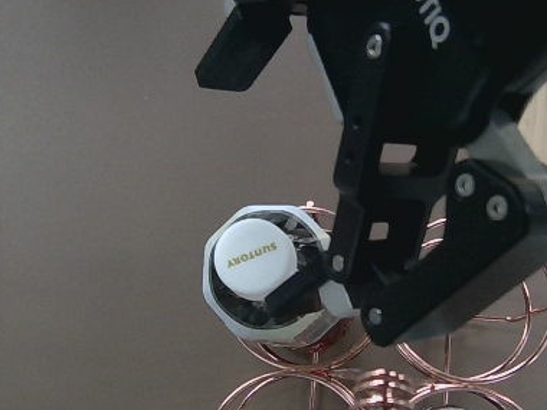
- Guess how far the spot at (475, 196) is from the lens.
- 14.6 centimeters
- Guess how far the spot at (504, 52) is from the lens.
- 14.1 centimeters
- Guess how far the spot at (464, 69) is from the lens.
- 14.9 centimeters
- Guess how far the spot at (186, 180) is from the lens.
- 49.1 centimeters
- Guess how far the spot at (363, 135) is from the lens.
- 17.0 centimeters
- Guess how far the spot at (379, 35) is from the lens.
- 16.4 centimeters
